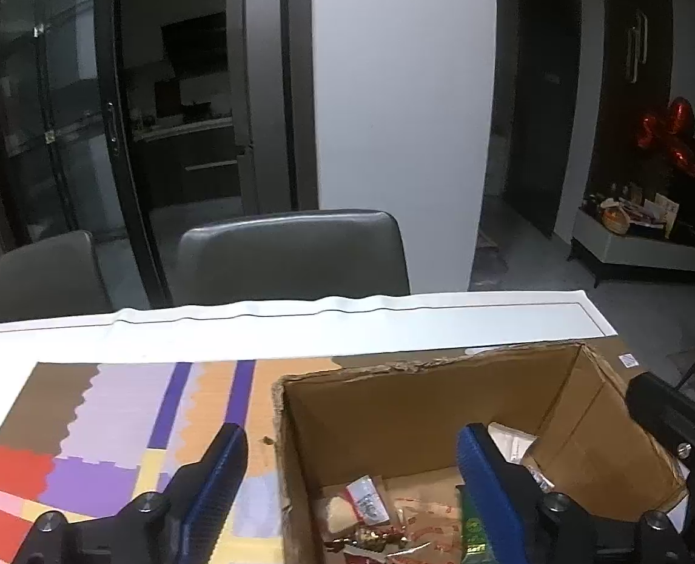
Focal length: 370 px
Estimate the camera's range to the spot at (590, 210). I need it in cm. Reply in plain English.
The spot at (590, 210) sits 201 centimeters from the camera.
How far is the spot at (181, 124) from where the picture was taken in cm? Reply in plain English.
Looking through the camera, the spot at (181, 124) is about 297 centimeters away.
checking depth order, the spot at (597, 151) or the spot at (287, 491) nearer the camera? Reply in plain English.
From the camera's viewpoint, the closer of the spot at (597, 151) and the spot at (287, 491) is the spot at (287, 491).
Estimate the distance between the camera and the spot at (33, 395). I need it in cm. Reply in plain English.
The spot at (33, 395) lies at roughly 39 centimeters from the camera.
